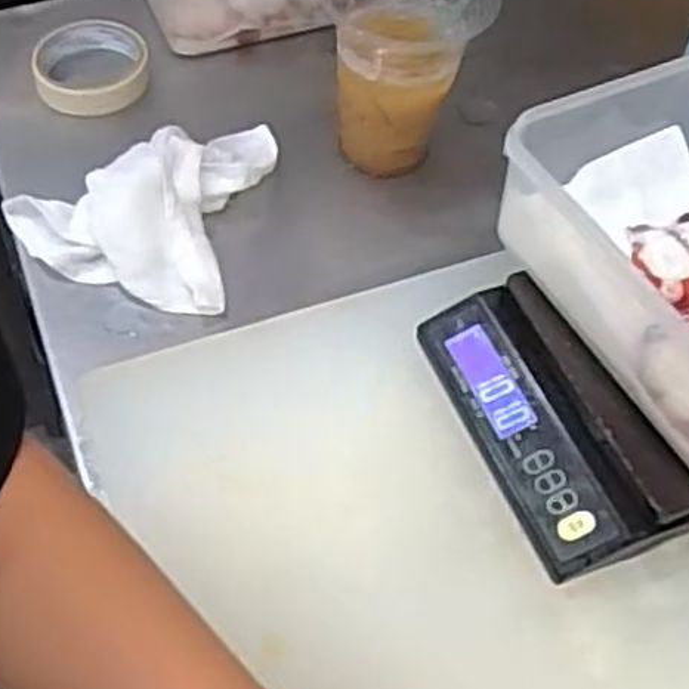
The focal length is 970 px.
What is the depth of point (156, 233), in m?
0.610
